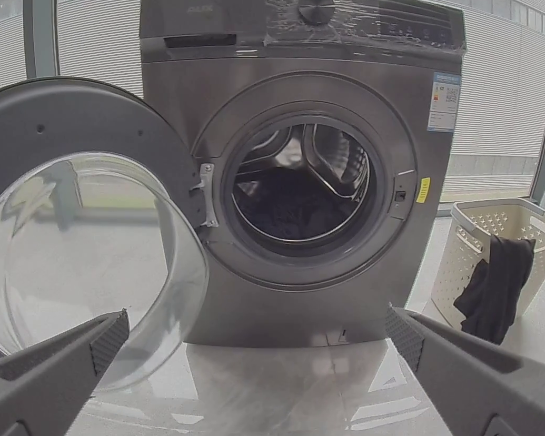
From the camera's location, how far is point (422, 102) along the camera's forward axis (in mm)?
434

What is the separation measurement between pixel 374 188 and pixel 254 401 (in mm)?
559

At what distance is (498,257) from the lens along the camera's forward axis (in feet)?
1.87

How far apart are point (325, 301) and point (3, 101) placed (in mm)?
679

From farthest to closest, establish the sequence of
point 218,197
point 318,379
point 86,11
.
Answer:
point 86,11 → point 318,379 → point 218,197

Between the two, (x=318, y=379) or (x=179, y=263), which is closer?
(x=179, y=263)

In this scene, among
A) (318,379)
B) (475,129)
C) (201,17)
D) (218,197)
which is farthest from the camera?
(475,129)

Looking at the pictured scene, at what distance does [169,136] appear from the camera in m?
0.36

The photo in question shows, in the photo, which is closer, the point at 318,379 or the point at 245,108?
the point at 245,108

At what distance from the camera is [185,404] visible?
1.898 feet

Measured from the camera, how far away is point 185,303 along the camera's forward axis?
1.291 ft

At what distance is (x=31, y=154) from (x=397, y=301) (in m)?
0.77

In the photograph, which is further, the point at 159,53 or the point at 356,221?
the point at 356,221

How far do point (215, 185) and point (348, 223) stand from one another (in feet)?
1.04

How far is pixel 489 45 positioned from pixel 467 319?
54.75 inches

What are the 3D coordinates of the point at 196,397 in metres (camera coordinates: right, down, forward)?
(-0.176, 0.443, 0.598)

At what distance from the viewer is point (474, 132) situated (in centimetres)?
128.8

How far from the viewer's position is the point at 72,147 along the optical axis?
0.793 ft

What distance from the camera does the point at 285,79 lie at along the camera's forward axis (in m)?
0.41

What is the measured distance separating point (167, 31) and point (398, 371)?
0.93 meters

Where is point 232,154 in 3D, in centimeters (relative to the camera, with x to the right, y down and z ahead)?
(-7.1, -11.3, 47.3)

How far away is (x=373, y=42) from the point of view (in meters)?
0.38

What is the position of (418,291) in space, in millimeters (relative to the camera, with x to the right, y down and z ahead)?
(528, 279, 936)
